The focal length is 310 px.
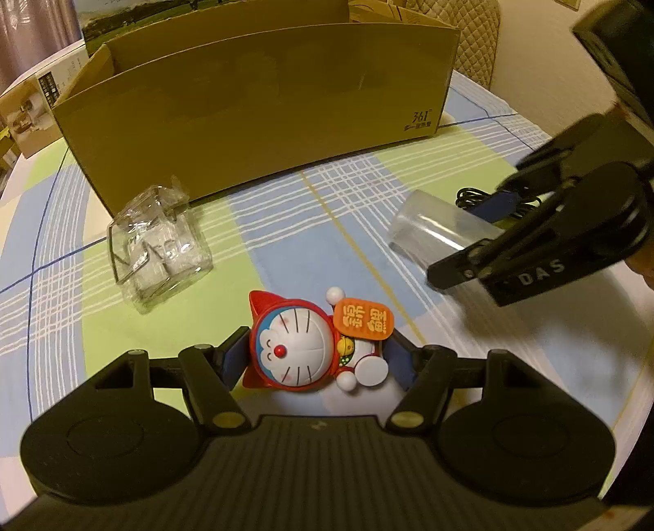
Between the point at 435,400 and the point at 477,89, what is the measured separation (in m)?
0.523

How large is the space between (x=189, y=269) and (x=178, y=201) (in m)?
0.055

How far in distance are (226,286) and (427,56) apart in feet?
0.827

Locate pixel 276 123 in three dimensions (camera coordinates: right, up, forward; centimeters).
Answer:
(-3.3, 10.5, 21.7)

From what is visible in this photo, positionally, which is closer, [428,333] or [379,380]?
[379,380]

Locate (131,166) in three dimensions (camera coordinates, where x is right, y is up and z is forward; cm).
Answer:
(-13.7, 6.9, 18.5)

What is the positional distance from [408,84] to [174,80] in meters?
0.195

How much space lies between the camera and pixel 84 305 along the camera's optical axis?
18.8 centimetres

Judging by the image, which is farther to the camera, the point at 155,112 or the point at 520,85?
the point at 520,85

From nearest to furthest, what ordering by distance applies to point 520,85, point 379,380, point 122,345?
point 379,380
point 122,345
point 520,85

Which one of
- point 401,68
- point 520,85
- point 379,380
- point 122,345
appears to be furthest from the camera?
point 520,85

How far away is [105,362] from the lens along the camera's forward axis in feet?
0.540

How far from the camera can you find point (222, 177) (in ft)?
0.773

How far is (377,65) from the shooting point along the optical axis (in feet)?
0.679

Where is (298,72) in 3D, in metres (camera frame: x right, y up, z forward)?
(-0.015, 0.133, 0.188)

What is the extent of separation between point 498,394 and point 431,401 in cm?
1.8

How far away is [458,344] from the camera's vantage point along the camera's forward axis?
175 millimetres

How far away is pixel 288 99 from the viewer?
0.204 meters

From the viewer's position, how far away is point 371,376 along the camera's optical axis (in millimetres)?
138

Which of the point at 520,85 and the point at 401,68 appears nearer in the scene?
the point at 401,68

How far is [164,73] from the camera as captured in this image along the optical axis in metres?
0.146

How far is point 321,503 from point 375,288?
168 mm

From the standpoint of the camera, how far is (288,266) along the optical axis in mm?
212
